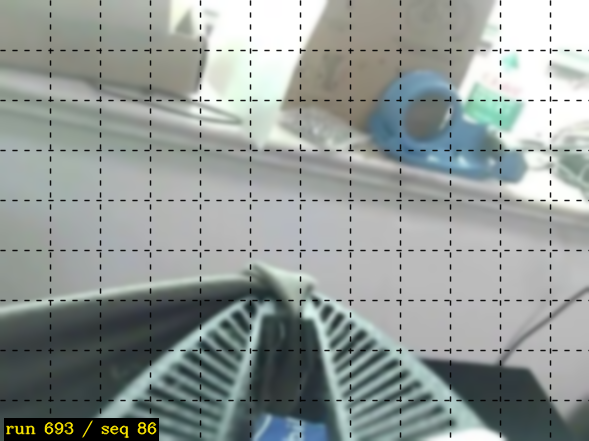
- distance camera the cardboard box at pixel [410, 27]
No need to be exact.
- 48 cm, roughly.
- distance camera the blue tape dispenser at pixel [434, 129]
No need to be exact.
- Roughly 52 cm.
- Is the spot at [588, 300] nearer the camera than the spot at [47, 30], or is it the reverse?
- The spot at [47, 30] is closer.
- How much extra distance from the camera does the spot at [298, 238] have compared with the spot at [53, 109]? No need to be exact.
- That's about 9 cm.
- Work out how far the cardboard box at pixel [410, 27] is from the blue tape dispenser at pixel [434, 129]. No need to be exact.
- Straight line: 10 cm.
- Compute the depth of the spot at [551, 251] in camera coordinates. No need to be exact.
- 57 cm.
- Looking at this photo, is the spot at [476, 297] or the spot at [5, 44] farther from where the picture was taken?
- That would be the spot at [476, 297].
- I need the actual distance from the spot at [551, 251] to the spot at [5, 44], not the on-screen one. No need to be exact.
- ~57 cm
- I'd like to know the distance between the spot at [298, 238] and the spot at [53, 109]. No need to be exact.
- Around 25 cm, point to point.
